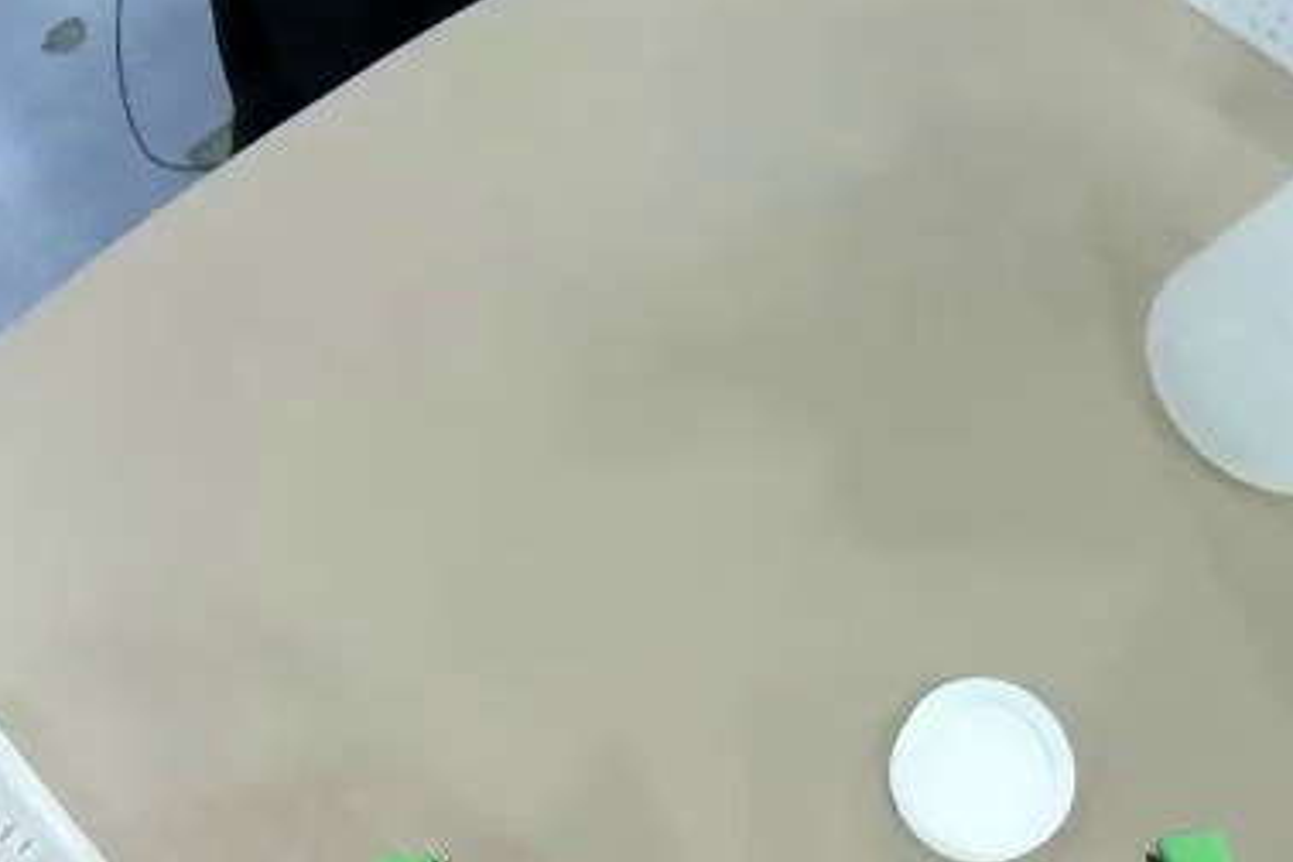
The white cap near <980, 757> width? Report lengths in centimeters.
5.4 cm.
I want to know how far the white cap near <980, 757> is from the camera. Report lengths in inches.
13.8 in.
